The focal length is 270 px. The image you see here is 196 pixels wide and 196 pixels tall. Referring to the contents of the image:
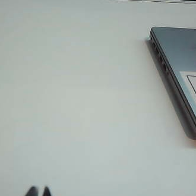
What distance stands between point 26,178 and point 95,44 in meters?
0.26

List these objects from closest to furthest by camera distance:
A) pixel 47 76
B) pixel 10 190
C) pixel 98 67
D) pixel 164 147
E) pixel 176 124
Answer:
pixel 10 190 < pixel 164 147 < pixel 176 124 < pixel 47 76 < pixel 98 67

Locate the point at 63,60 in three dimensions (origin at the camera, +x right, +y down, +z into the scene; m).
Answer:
(-0.050, -0.055, 0.386)

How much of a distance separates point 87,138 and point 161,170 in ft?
0.25

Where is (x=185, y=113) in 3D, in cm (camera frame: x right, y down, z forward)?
(9.5, 1.6, 31.1)

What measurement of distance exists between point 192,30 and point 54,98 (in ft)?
0.90

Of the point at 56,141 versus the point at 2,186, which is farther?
the point at 56,141

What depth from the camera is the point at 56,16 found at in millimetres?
508

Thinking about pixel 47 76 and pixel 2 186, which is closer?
pixel 2 186

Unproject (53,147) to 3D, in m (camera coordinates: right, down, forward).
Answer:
(-0.043, 0.048, 0.261)

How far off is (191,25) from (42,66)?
31.8cm

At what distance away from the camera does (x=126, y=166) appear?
255mm

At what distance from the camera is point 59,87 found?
1.102 ft

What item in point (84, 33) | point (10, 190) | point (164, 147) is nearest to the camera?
point (10, 190)

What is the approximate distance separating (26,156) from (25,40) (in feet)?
0.77

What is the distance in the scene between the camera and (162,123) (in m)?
0.31

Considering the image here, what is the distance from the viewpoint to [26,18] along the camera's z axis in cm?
48.7

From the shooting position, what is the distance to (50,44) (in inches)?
16.50

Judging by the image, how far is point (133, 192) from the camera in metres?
0.24

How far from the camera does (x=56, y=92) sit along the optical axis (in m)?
0.33

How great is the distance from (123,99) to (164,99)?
51 millimetres

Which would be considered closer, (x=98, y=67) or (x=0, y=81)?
(x=0, y=81)

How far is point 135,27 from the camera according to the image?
0.51m
